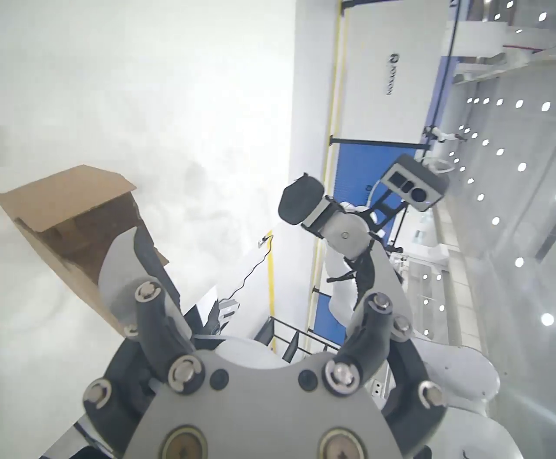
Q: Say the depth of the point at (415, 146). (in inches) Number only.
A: 93.5
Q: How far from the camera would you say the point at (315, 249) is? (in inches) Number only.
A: 145.2
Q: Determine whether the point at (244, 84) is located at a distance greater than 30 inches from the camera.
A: No
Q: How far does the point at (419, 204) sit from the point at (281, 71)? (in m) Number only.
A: 0.438
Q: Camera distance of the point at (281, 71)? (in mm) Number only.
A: 470
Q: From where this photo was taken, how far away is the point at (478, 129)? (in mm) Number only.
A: 4040
